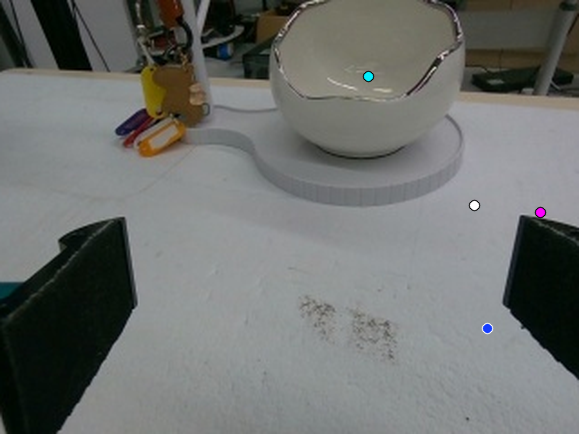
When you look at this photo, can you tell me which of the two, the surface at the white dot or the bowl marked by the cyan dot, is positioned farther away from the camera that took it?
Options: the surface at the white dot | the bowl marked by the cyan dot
the bowl marked by the cyan dot

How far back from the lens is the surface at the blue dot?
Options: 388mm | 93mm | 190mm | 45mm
190mm

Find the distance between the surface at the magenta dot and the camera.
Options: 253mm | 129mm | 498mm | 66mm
253mm

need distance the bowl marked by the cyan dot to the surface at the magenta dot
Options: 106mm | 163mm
163mm

